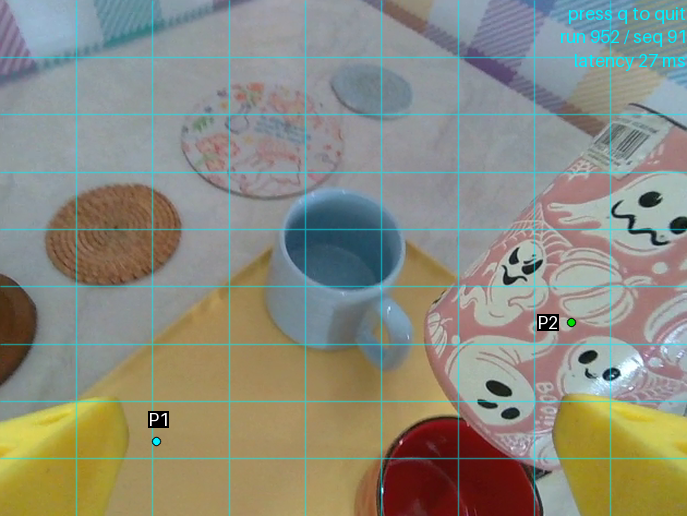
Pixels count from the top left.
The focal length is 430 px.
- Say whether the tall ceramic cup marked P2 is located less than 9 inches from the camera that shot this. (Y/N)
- Y.
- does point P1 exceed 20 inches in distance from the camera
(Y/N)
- N.
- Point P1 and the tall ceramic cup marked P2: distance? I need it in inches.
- 10 inches.
